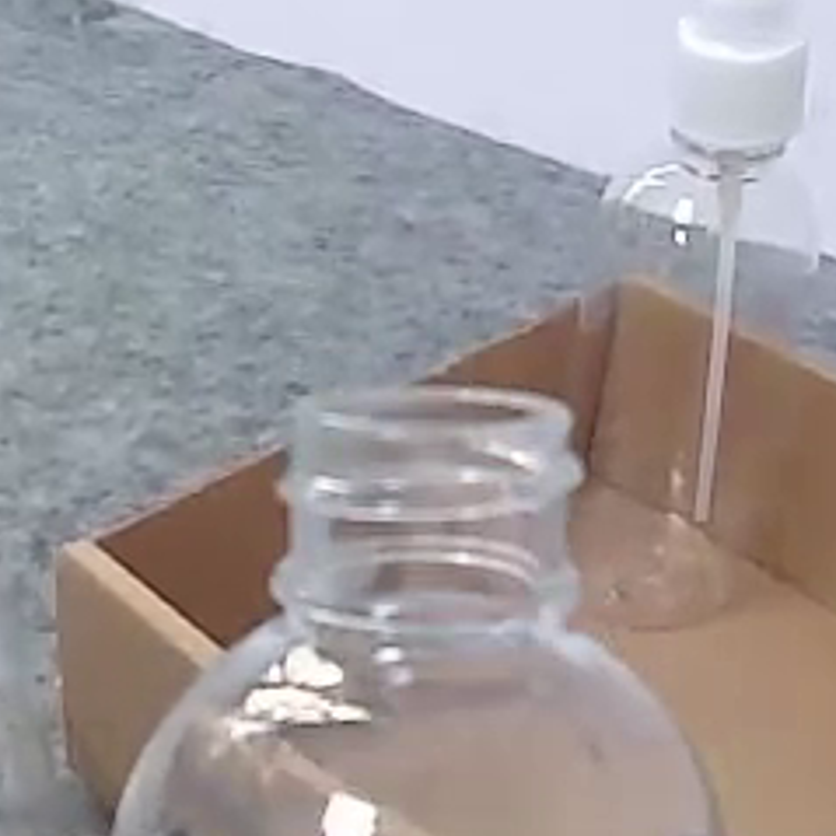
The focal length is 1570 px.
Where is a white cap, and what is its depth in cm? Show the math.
Location: (739, 68)
Endpoints: (690, 13), (795, 13)
Size in the image = 795 - 690 = 105 px
True size ~ 2.0 cm
Depth = focal length * true size / size in the image = 1570 * 2.0 / 105 = 29.9 cm
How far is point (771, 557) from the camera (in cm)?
39.7
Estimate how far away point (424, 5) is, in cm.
58.5
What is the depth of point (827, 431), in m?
0.368
